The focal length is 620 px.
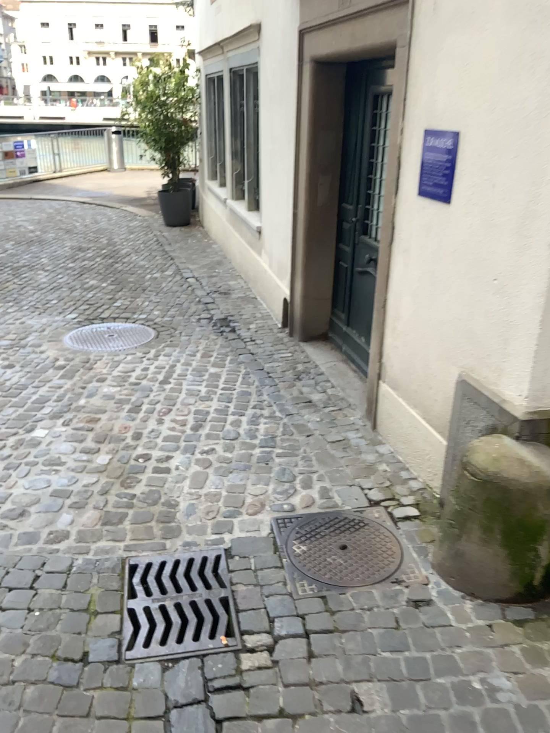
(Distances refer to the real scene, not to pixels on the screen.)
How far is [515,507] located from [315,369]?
2.36 metres

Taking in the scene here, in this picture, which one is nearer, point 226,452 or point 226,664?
point 226,664

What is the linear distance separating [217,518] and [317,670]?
93cm

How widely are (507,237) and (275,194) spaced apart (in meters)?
3.03

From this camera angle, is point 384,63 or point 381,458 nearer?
point 381,458

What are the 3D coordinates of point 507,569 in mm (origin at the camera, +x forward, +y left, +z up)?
(2109, -800, -725)

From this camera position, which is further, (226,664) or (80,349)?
(80,349)

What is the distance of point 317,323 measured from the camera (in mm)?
4773

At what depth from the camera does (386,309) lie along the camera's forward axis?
3107mm

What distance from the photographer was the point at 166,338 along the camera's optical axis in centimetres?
491

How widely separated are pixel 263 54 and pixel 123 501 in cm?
383

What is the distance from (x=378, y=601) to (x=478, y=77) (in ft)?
6.32

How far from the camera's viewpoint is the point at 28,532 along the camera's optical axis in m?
2.51

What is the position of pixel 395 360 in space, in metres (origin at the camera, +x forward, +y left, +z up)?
(3.12, -0.62, -0.01)

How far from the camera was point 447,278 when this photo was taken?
2557 millimetres

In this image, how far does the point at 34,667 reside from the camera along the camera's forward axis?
6.16ft

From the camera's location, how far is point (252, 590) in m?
2.26

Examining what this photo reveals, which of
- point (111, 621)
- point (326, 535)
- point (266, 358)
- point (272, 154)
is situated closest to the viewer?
point (111, 621)

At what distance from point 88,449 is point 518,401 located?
6.93 ft

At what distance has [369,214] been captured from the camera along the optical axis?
397 centimetres

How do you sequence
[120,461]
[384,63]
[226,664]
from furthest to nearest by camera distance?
[384,63]
[120,461]
[226,664]

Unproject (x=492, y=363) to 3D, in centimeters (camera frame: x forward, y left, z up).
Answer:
(229, -82, -2)

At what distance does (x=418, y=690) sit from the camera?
1812 mm
